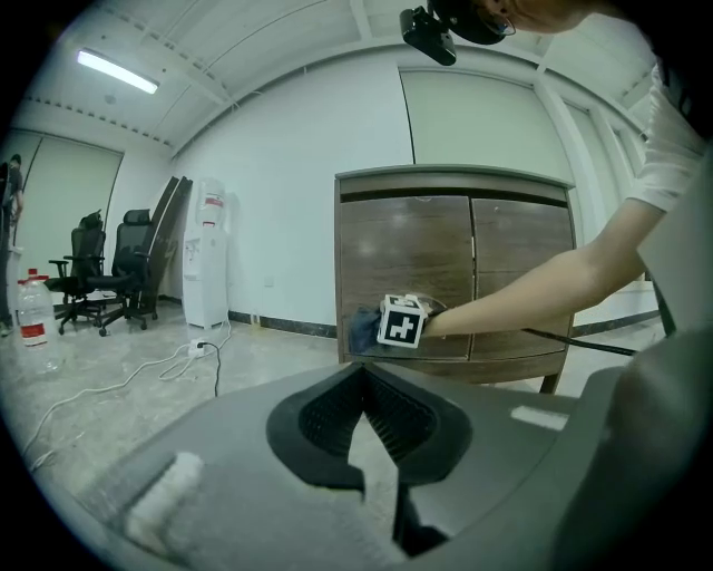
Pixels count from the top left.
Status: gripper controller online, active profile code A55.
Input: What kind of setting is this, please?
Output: It is an indoor room that looks like an office or workspace.
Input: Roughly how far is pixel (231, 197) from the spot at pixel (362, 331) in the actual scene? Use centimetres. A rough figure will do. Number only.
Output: 176
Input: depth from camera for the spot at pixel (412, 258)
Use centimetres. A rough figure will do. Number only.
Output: 42
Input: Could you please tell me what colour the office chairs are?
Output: Black
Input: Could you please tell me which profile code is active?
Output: A55
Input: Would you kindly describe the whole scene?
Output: A person is reaching towards the front of a wooden cabinet, with a cube bearing a black-and-white marker near their hand. In the background there are wheeled chairs, a water dispenser and pale walls, with cables running across the floor. Part of a gripper fills the foreground.
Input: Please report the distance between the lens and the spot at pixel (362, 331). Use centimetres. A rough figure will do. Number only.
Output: 42
